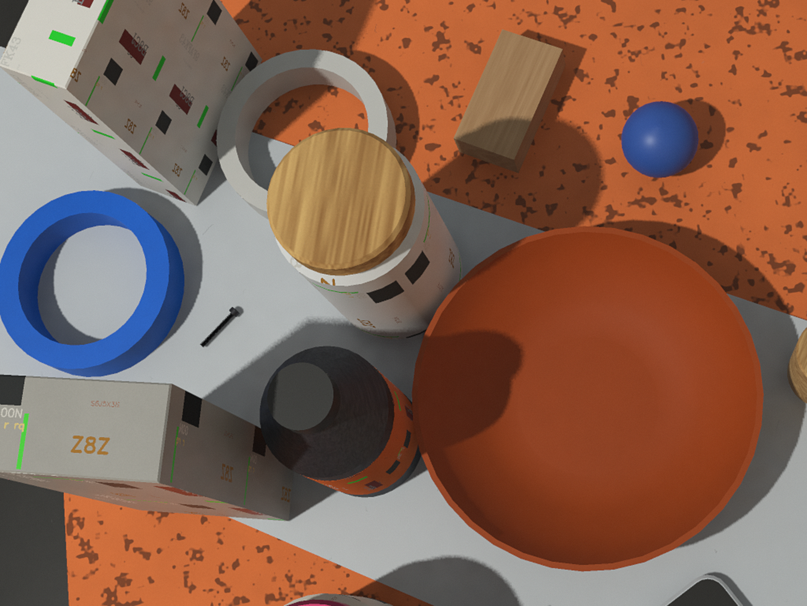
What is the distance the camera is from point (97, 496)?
2.094 ft

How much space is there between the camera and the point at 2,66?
0.603 metres

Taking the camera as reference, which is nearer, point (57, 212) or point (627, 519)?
point (627, 519)

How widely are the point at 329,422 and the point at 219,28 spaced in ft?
0.801

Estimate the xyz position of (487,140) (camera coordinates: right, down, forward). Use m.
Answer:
(0.045, -0.087, 0.710)

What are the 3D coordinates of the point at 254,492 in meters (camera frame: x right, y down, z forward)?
(-0.072, 0.092, 0.642)

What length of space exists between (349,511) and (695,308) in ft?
0.681

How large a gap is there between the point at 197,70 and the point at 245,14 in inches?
3.72

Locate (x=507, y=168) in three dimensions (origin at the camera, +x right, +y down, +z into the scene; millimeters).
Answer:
(57, -74, 725)

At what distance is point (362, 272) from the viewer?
596 mm

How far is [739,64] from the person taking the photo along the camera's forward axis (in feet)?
2.348

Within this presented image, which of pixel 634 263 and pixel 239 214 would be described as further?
pixel 239 214

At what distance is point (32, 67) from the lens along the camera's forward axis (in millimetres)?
599

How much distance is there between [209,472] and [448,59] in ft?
0.962

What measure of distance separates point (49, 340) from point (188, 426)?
0.206m

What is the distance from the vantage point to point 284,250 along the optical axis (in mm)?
607

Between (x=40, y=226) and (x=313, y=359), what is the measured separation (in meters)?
0.223

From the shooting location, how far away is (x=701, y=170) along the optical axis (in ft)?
2.316

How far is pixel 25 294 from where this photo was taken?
747 millimetres

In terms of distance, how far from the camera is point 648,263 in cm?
66.9

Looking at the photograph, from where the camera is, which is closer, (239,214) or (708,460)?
(708,460)
